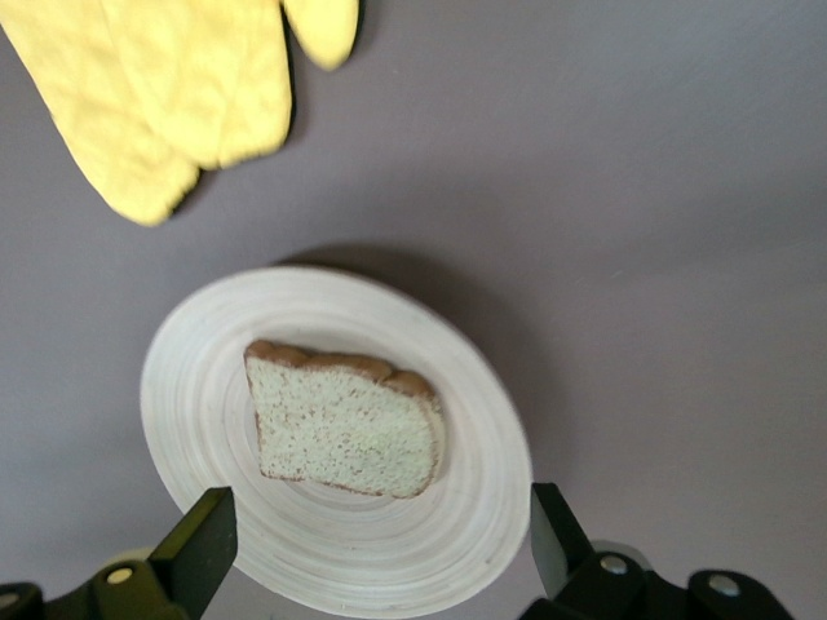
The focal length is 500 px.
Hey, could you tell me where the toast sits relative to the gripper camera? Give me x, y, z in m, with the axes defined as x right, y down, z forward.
(-0.052, 0.079, 0.356)
